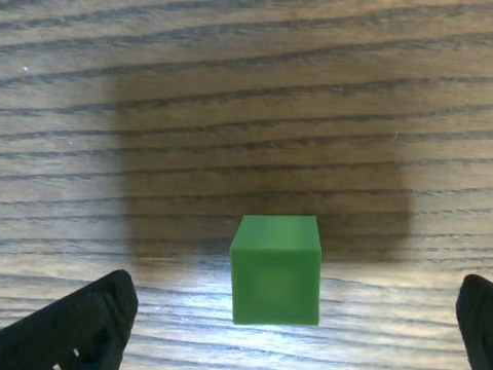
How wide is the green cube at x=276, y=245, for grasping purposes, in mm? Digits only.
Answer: 25
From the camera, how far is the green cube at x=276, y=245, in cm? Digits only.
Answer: 9.7
